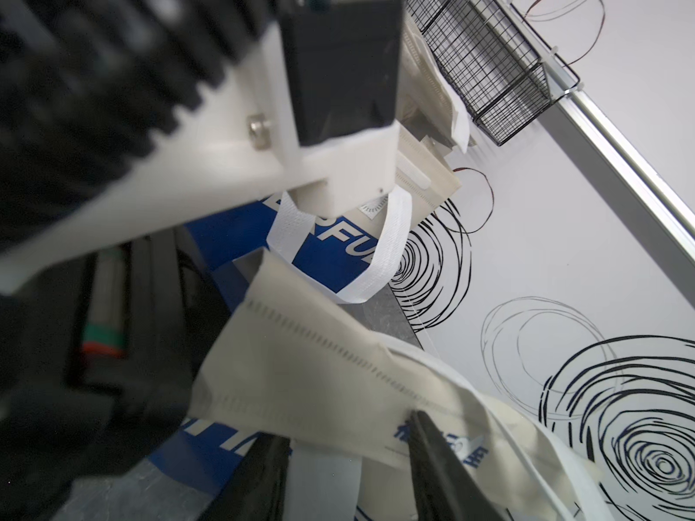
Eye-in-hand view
Comparing the spot at (548,403) and the spot at (645,273), the more distant object is the spot at (548,403).
Comparing how far the spot at (563,149) and the spot at (316,207) are from the camera, the farther is the spot at (563,149).
Of the spot at (243,191) and the spot at (612,134), the lower depth value goes to the spot at (243,191).
The spot at (329,137) is at a depth of 7.0 cm.
The 3D distance between the spot at (316,207) and the spot at (645,273) comes to 55.8 cm.
A straight line from the spot at (612,134) to the spot at (243,191) would be 53.6 cm long.
